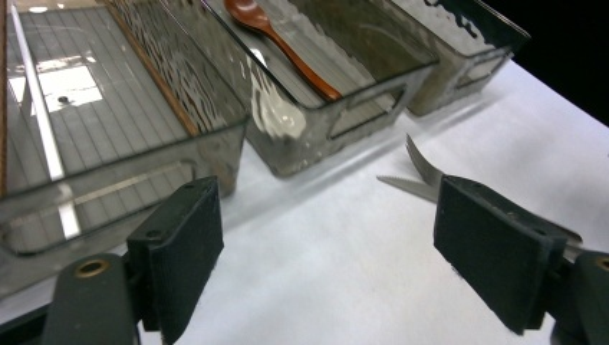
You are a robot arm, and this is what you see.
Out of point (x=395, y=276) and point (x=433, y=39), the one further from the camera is point (x=433, y=39).
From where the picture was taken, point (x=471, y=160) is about thirty-two centimetres away.
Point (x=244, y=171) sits twenty-four centimetres from the camera.
